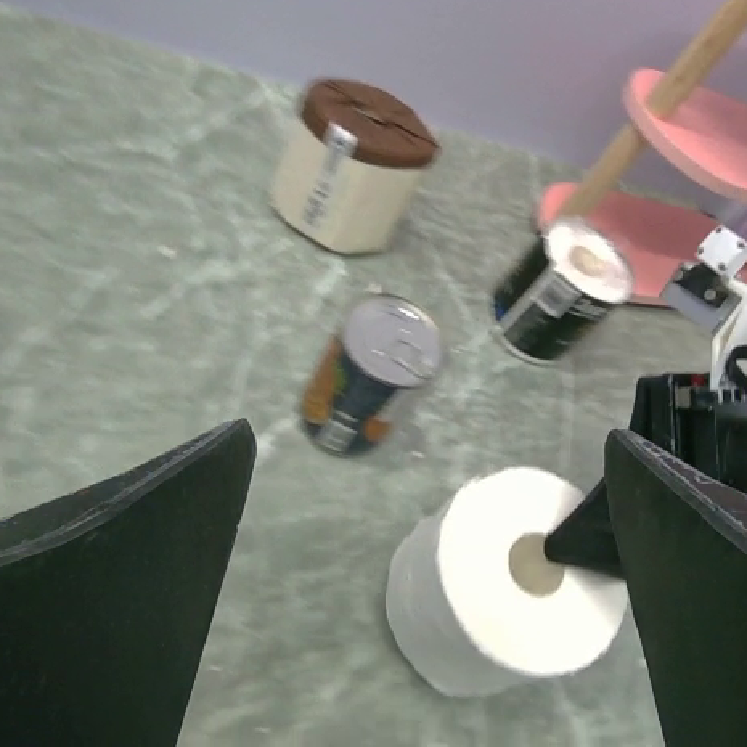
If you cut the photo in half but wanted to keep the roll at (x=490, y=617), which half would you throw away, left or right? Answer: left
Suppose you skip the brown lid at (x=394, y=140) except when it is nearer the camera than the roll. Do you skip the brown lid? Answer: yes
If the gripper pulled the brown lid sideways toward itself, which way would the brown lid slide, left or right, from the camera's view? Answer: right
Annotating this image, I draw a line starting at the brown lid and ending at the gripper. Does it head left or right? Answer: right
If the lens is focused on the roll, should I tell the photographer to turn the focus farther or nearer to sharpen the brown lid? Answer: farther
